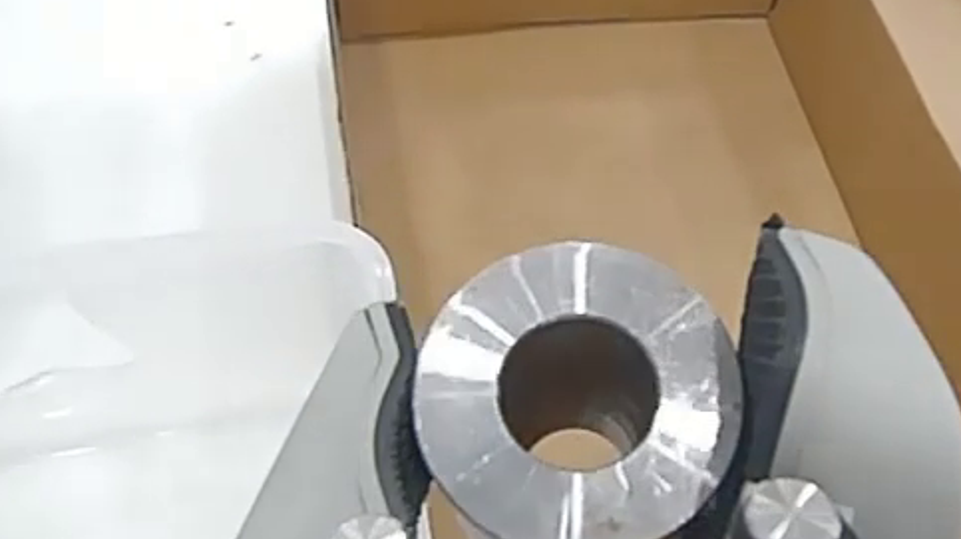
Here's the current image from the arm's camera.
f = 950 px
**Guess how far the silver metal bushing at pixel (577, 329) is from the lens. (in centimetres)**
11.9

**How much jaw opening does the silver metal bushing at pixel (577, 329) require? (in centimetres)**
3.9

